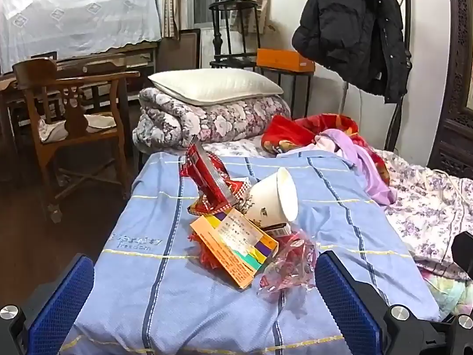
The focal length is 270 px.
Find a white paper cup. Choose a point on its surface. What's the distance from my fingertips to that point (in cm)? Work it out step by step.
Where the fingertips would meet: pixel (204, 249), depth: about 13.1 cm
White paper cup: pixel (270, 203), depth: about 33.0 cm
Forward = object depth - fingertip depth = 33.0 - 13.1 = 19.9 cm
Right of the fingertips: about 8.3 cm
Down from the fingertips: about -0.3 cm
Straight-line distance = sqrt(forward^2 + right^2 + down^2) = sqrt(19.9^2 + 8.3^2 + (-0.3)^2) = 21.6 cm
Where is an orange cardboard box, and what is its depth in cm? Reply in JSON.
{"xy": [290, 60], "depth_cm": 149.3}
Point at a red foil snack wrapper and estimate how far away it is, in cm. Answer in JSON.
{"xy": [219, 193], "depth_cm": 33.6}
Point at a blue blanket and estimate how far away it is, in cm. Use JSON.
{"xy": [241, 353], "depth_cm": 24.6}
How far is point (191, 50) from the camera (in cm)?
272.0
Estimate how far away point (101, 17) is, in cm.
262.1
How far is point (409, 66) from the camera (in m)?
0.98
